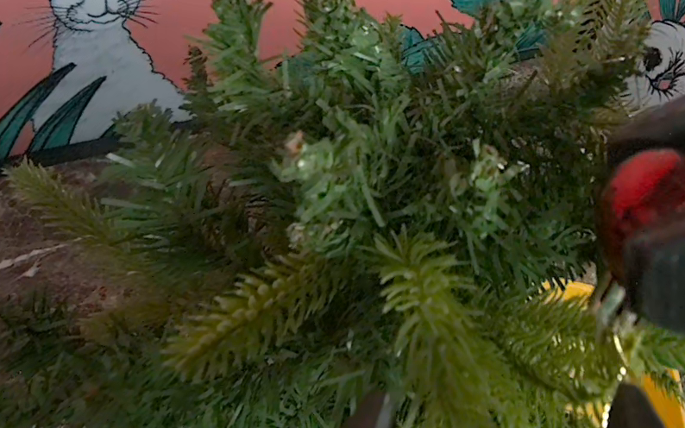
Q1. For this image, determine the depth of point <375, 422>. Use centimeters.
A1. 9.3 centimeters.

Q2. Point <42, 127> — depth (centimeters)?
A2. 62.3 centimeters.

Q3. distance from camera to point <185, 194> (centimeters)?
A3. 23.2 centimeters.

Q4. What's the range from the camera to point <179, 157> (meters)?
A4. 0.225 meters.

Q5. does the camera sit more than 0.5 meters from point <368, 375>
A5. No.

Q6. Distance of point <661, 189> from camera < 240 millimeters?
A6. Yes.

